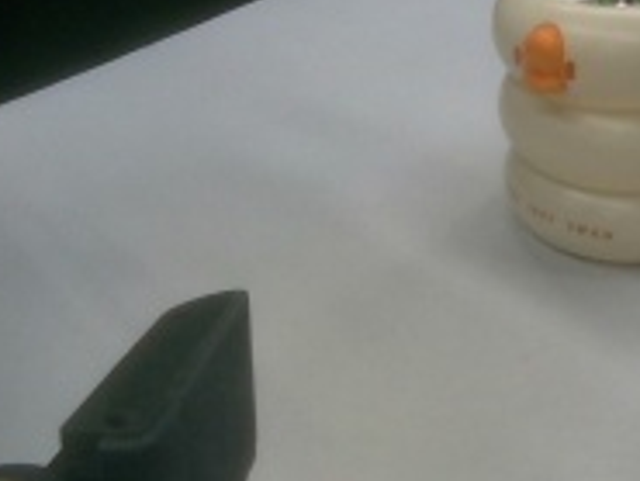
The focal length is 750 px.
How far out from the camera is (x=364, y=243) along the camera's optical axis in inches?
12.84

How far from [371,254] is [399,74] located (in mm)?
179

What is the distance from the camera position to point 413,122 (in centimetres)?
40.6

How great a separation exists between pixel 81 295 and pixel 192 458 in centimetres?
27.8

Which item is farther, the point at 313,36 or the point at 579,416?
the point at 313,36

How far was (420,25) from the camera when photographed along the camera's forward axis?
0.51 m

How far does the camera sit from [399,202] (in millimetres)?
347

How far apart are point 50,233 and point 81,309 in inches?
2.86

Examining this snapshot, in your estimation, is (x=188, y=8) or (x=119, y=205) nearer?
(x=119, y=205)

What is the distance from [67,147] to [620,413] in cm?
35.7

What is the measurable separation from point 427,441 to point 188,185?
0.707 feet

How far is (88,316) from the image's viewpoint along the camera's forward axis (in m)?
0.33

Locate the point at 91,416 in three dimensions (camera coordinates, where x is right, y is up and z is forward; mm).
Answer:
(-22, -17, 75)

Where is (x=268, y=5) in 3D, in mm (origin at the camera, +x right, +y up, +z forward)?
(-38, 181, 603)

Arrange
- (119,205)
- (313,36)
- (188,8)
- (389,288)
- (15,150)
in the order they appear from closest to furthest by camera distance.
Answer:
(389,288)
(119,205)
(15,150)
(313,36)
(188,8)

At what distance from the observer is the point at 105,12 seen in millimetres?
773

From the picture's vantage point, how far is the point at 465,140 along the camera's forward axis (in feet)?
1.25

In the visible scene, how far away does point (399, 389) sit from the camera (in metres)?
0.25

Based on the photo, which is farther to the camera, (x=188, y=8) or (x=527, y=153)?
(x=188, y=8)

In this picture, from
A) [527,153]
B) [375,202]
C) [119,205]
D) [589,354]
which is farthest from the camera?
[119,205]

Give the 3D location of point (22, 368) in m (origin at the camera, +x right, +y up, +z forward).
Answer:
(-0.117, -0.051, 0.308)

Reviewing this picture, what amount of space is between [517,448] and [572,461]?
0.02 m

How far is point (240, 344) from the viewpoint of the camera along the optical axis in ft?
0.32
